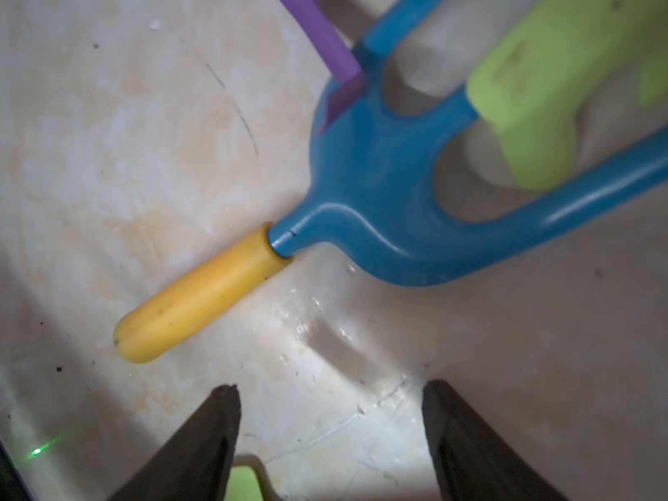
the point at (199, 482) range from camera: 8.0 centimeters
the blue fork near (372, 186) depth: 8.5 centimeters
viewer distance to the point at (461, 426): 7.8 centimeters
